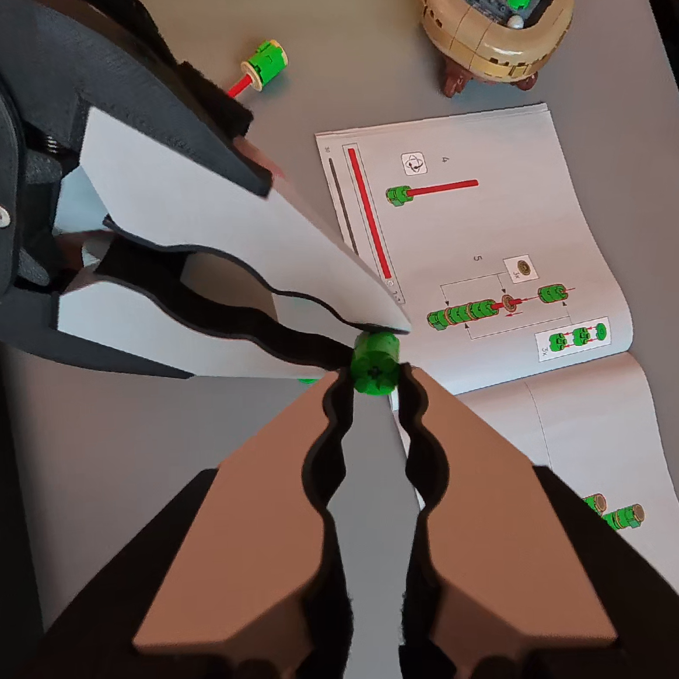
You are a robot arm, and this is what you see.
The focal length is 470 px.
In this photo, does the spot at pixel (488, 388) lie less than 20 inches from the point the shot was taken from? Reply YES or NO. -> YES.
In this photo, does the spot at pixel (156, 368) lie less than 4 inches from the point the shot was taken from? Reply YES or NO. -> NO.
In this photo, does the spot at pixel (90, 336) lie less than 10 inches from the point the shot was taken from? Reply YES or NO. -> YES.
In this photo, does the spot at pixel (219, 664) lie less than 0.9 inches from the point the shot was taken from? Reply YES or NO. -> NO.
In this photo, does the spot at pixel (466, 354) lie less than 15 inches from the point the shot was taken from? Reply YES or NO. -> YES.
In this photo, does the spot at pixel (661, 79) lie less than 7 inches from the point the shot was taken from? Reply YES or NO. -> NO.
